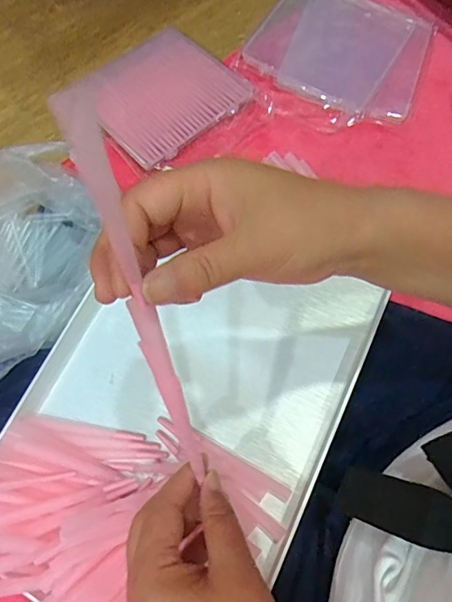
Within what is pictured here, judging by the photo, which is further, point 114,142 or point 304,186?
point 114,142

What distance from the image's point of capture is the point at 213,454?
0.386 metres

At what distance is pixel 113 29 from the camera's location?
2.503 ft

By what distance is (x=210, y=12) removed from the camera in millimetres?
770

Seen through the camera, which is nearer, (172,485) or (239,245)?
(239,245)

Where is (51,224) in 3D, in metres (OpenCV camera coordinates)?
(-0.193, -0.085, 0.523)

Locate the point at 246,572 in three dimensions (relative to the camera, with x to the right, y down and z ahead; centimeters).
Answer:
(1.1, 14.8, 25.8)

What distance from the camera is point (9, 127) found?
0.696 metres

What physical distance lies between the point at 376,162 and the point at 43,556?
24.18 inches

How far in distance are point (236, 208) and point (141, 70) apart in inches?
22.81

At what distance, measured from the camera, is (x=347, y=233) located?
0.771ft

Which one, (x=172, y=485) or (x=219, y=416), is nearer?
(x=172, y=485)

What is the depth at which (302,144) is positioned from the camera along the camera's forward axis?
2.235ft

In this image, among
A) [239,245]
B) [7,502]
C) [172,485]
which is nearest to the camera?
[239,245]

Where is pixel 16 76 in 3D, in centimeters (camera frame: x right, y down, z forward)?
(-32.3, -34.8, 73.2)

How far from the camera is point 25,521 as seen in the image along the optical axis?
14.59 inches

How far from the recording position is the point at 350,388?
1.320ft

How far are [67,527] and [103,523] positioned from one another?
0.025 m

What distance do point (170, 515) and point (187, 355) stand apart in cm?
17.3

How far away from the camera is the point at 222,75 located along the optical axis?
701mm

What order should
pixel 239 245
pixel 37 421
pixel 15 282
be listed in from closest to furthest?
pixel 239 245, pixel 37 421, pixel 15 282

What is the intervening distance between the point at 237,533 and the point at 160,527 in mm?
45

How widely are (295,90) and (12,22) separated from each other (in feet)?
1.525
